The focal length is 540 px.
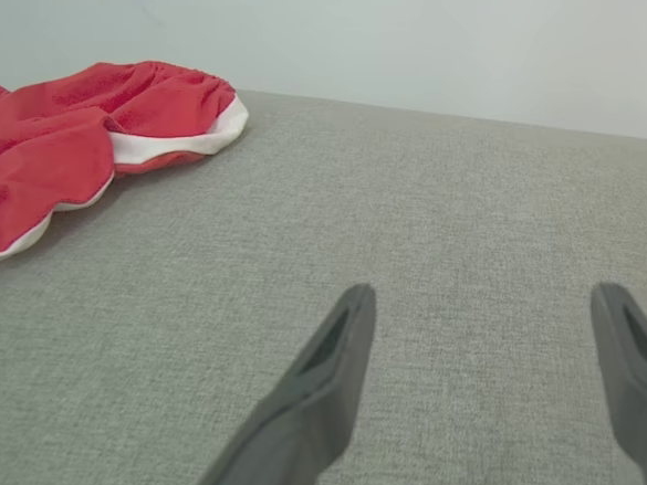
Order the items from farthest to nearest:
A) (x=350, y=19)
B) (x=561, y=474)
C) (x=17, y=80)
(x=17, y=80) → (x=350, y=19) → (x=561, y=474)

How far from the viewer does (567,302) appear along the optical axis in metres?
0.224

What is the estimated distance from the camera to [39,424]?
0.687 feet

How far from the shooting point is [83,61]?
69.3 cm

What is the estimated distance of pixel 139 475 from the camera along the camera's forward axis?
0.620 feet

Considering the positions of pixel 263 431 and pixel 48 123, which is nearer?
pixel 263 431

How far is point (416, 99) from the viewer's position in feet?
2.001

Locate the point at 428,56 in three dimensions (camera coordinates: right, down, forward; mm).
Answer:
(113, -202, 585)

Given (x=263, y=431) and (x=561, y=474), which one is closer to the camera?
(x=263, y=431)

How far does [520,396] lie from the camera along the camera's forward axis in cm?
18.9

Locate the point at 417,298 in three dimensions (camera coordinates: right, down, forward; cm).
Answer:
(4.1, 2.5, 23.5)

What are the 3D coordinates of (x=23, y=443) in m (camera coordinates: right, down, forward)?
(-0.098, 0.068, 0.204)

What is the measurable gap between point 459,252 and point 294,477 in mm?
199

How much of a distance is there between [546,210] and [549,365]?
119 mm

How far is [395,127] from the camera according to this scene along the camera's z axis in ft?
1.302

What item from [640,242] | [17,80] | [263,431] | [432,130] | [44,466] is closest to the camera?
[263,431]

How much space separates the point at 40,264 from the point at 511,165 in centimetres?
26.2

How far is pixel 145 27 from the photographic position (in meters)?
0.654

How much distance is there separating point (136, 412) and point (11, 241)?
11.2 centimetres

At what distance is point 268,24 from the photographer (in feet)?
2.022

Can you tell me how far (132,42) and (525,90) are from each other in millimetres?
433

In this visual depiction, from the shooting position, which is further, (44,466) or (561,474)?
(44,466)

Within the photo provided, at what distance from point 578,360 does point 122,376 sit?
6.96 inches
